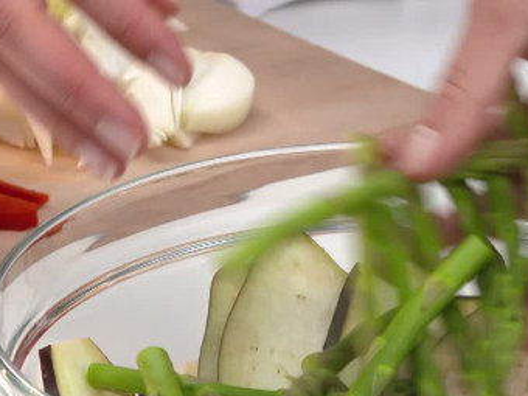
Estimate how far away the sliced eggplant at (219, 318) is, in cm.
98.2
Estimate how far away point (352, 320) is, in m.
0.97
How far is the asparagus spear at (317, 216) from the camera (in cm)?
91.9
